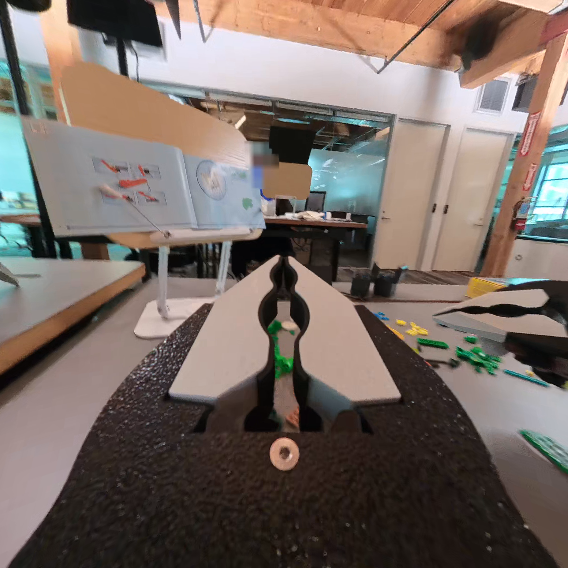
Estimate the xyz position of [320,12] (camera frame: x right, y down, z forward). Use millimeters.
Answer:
(471, -3493, 3163)

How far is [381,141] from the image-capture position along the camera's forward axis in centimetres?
397.4

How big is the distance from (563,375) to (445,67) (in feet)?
16.842

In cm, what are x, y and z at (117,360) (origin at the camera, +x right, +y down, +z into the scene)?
(-22.9, 10.5, 33.7)

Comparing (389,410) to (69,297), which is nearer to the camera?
(389,410)

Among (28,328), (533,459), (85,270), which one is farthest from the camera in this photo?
(85,270)

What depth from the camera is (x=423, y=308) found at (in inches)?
24.47

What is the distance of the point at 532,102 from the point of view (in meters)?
2.863

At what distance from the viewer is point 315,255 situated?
4413 mm

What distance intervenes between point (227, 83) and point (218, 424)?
14.174ft

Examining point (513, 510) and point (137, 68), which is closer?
point (513, 510)

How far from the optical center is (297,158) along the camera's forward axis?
1.654 m

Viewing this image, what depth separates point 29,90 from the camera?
3096mm

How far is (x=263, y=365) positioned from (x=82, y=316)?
1.555 ft

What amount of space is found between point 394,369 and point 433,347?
1.440ft

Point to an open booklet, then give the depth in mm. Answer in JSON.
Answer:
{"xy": [115, 180], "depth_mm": 322}

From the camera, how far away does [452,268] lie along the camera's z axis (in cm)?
477.2

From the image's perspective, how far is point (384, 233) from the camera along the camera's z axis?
437.1 centimetres
